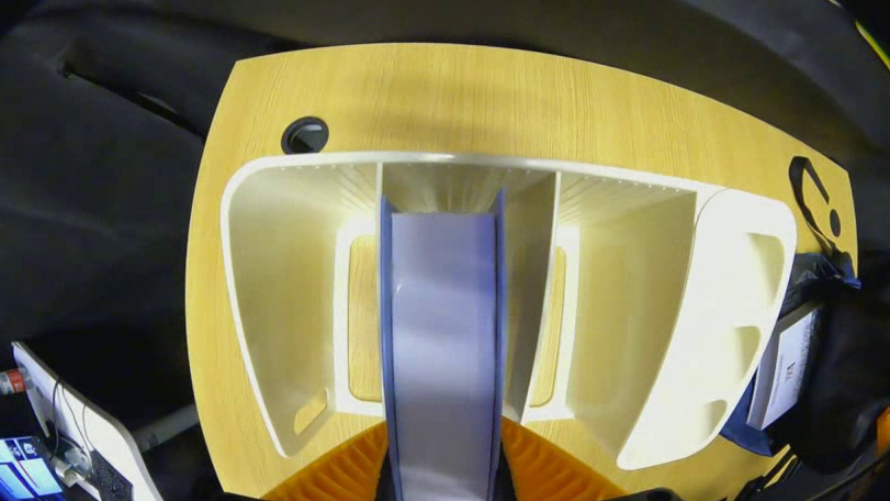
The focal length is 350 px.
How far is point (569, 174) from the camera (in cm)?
14.0
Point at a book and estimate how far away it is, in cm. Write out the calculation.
Position in the image: (443, 360)
Edge pixels: (383, 380), (502, 380)
Apparent size = 502 - 383 = 119 px
Actual size ≈ 4.1 cm
Depth = focal length * actual size / apparent size = 350 * 4.1 / 119 = 12.1 cm
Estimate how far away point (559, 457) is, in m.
0.11
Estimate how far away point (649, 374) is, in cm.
18.1
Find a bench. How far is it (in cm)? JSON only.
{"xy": [429, 97], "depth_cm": 30.9}
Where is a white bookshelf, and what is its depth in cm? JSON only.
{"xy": [275, 316], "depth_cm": 21.0}
